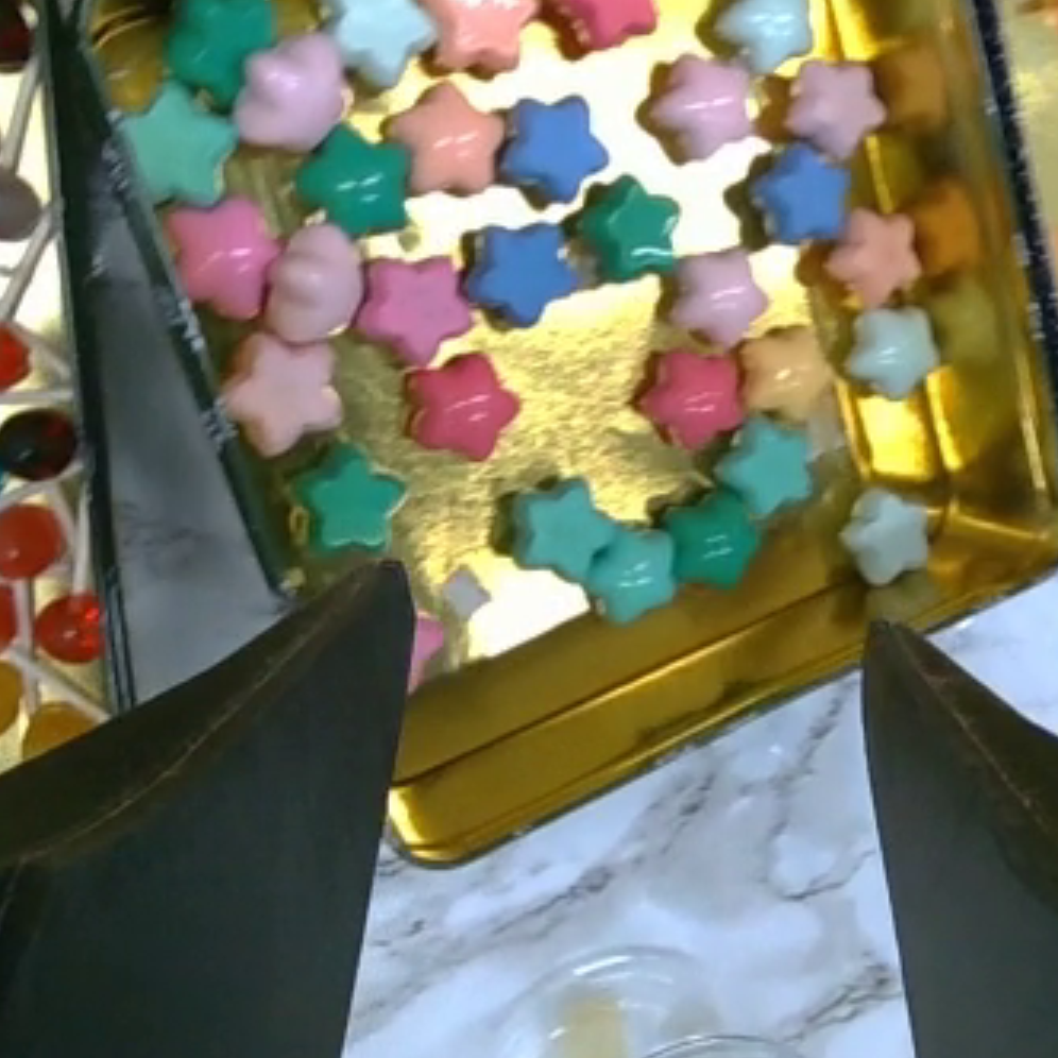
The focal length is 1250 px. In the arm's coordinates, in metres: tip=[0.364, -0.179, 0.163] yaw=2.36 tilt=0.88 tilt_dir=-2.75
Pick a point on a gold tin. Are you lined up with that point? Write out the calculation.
Gold tin: pixel (562, 702)
Spot straight below the gripper: (393, 542)
Gap right in the picture ≈ 0.042 m
Gap up in the picture ≈ -0.041 m
Picture right, in the arm's axes = (cos(yaw), sin(yaw)) = (cos(2.36), sin(2.36)) = (-0.710, 0.704)
Picture up, in the arm's axes = (-sin(yaw), cos(yaw)) = (-0.704, -0.710)
Move = gap right * picture right + gap up * picture up = 0.042 * (-0.710, 0.704) + (-0.041) * (-0.704, -0.710) = (-0.001, 0.059) m
Target = tip + move = (0.364, -0.179) + (-0.001, 0.059) = (0.363, -0.120) m
Length of the move = sqrt((-0.001)^2 + 0.059^2) = 0.059 m
Lined up (within 0.02 m)? 0.059 >= 0.02, so no
